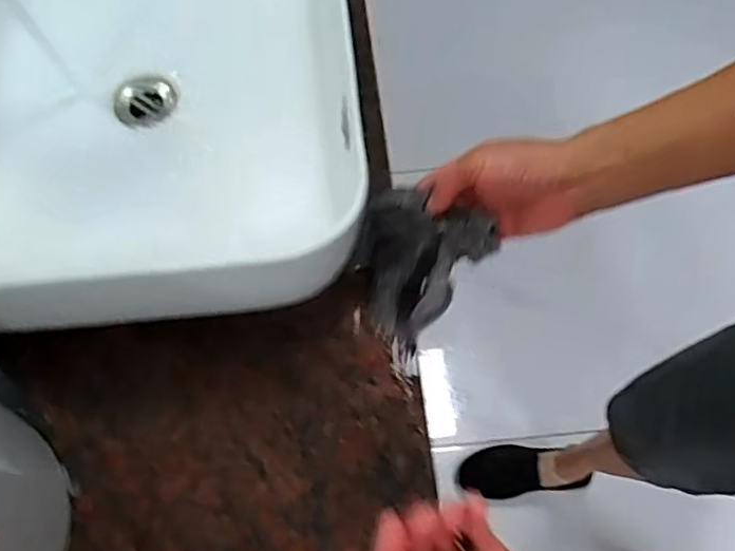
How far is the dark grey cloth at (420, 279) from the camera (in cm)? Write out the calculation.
Edge pixels: (484, 212), (380, 335)
Physical size ~ 13.2 cm
Size in pixels = sqrt((484 - 380)**2 + (335 - 212)**2) = 161 px
Focal length ~ 680 px
Distance from the camera = focal length * physical size / size in pixels = 680 * 13.2 / 161 = 55.8 cm
